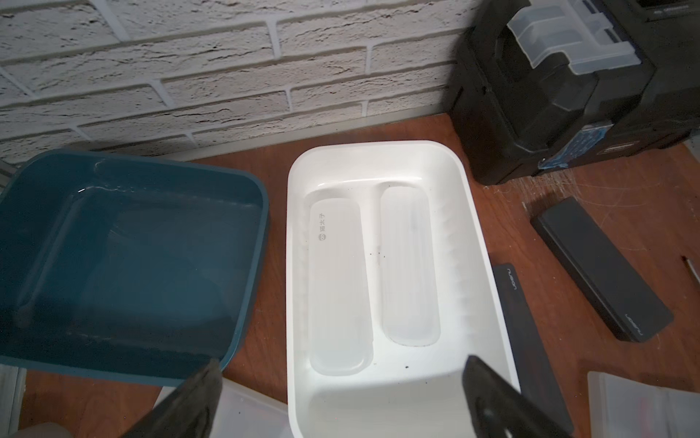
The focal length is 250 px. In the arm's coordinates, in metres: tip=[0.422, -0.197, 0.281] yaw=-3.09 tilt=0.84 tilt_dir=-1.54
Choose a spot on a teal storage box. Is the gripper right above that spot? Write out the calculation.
Teal storage box: pixel (132, 247)
Going straight down, the gripper lands at: (341, 338)
Gap right in the image ≈ -0.323 m
Gap up in the image ≈ 0.123 m
Image right, in the arm's axes = (cos(yaw), sin(yaw)) = (cos(-3.09), sin(-3.09)) = (-0.999, -0.052)
Image up, in the arm's axes = (-sin(yaw), cos(yaw)) = (0.052, -0.999)
Move = gap right × image right + gap up × image up = -0.323 × (-0.999, -0.052) + 0.123 × (0.052, -0.999) = (0.329, -0.106) m
New position = tip + move = (0.422, -0.197) + (0.329, -0.106) = (0.751, -0.303) m
Length of the move = √(0.329² + (-0.106)²) = 0.346 m
Lined up (within 0.02 m)? 0.346 ≥ 0.02, so no
